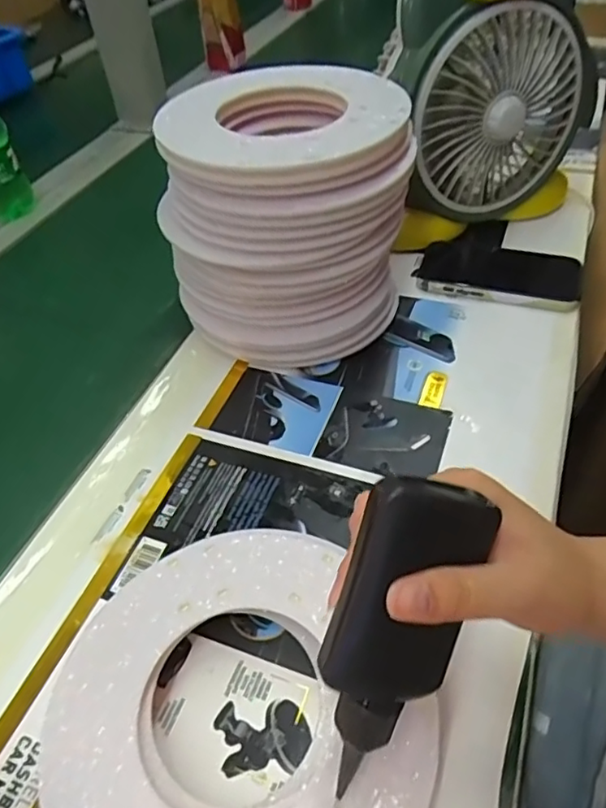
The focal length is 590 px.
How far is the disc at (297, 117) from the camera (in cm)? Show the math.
Edges: (153, 133), (409, 117)
Real size ≈ 19.7 cm
Apparent size = √((409 - 153)² + (133 - 117)²) = 256 px
Depth = focal length × real size / apparent size = 590 × 19.7 / 256 = 45.4 cm
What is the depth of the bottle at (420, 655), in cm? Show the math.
Edges: (444, 483), (338, 799)
Real size ≈ 14.0 cm
Apparent size = √((444 - 338)² + (799 - 483)²) = 333 px
Depth = focal length × real size / apparent size = 590 × 14.0 / 333 = 24.8 cm
